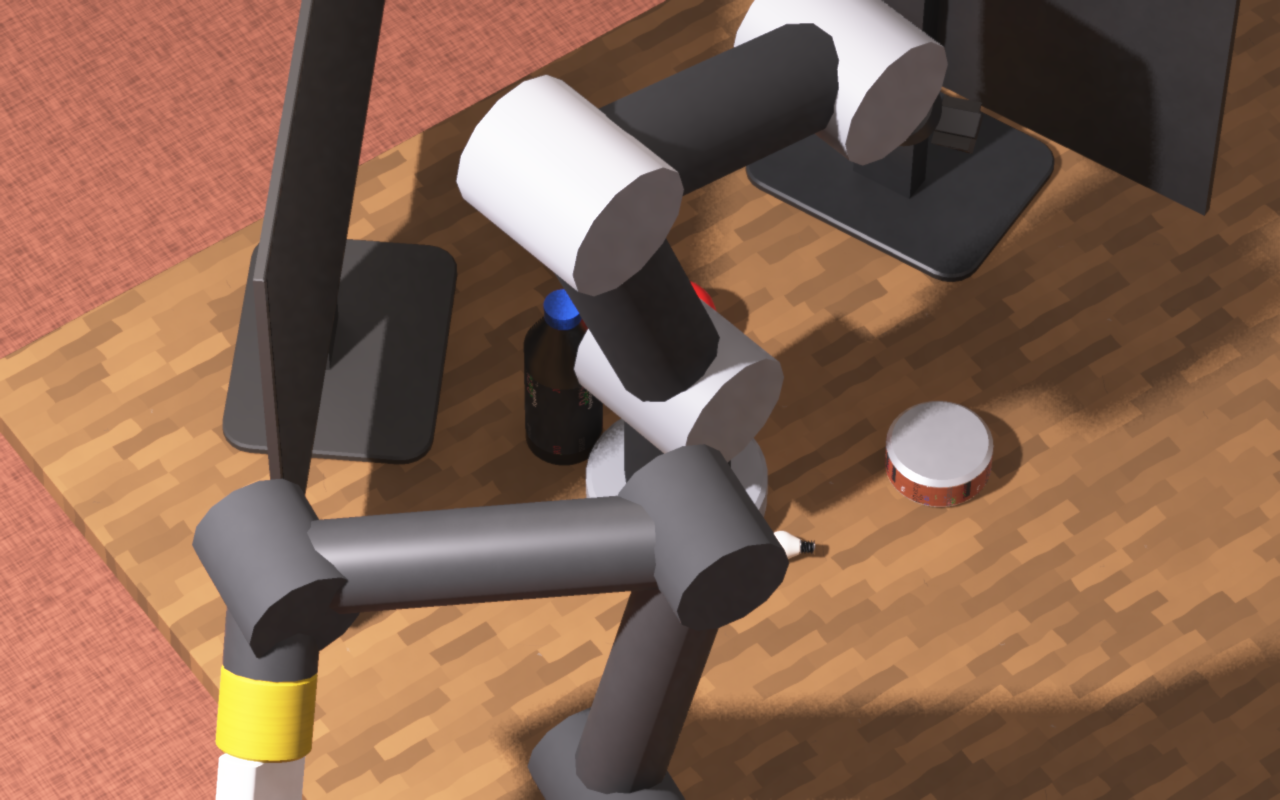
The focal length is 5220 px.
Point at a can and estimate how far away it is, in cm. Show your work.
Pixel: (938, 453)
Edge pixels: (885, 454), (992, 454)
Span in the image = 992 - 885 = 107 px
Physical span ≈ 8.5 cm
Depth = focal length × physical span / span in the image = 5220 × 8.5 / 107 = 414.7 cm
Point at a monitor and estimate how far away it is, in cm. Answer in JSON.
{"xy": [1049, 83], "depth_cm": 414.7}
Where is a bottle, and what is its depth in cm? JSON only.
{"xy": [558, 388], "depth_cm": 408.4}
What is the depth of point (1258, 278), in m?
4.284
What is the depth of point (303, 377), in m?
3.942
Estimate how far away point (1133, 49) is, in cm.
405.7
